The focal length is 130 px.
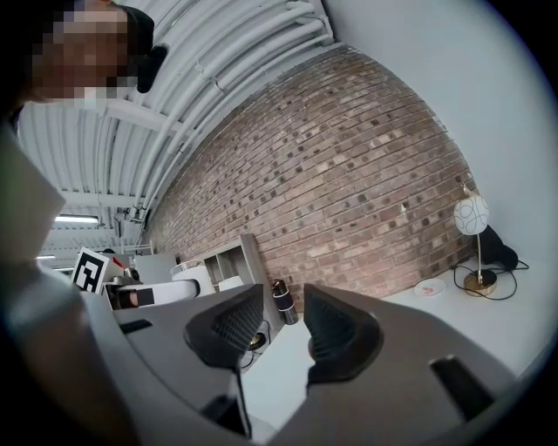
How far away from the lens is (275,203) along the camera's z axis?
80.4 centimetres

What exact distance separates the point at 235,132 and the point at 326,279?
1308 mm

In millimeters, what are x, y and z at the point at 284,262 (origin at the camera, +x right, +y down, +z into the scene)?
(10, 241, 770)

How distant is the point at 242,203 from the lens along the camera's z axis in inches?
36.17

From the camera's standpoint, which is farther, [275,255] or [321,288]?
[275,255]

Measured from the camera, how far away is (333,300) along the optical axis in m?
0.07

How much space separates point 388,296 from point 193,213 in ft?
5.55

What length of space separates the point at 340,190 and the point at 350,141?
286mm

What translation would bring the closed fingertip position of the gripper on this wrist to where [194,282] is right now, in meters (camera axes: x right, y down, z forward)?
(-0.099, 0.020, 0.027)

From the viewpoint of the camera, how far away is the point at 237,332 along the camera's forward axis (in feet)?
0.22

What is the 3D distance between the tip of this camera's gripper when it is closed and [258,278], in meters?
0.70

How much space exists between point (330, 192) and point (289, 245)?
0.37m

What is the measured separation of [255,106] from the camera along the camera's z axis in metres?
0.91

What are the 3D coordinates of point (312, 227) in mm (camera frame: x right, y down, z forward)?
(160, 29, 701)

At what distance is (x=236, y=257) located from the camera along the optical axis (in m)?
0.92

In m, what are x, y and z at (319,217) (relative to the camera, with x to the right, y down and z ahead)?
(0.194, -0.027, 0.686)

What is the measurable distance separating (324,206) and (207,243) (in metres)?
1.04

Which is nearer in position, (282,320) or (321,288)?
(321,288)

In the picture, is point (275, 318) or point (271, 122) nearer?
point (275, 318)

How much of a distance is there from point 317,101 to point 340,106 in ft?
0.54

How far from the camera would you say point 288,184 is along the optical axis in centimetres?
76.6

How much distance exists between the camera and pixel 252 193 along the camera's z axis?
2.891 ft

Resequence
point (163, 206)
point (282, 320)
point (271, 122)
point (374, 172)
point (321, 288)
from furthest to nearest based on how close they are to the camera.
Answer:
point (163, 206), point (271, 122), point (282, 320), point (374, 172), point (321, 288)

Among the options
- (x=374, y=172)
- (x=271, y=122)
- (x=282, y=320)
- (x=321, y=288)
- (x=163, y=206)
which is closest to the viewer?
(x=321, y=288)

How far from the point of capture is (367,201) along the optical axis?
22.90 inches

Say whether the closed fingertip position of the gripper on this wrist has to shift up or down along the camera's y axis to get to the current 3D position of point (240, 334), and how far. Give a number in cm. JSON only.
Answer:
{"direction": "down", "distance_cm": 2.1}

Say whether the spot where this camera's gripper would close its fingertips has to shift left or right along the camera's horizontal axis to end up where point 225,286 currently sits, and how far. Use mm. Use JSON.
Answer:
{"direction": "left", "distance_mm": 274}
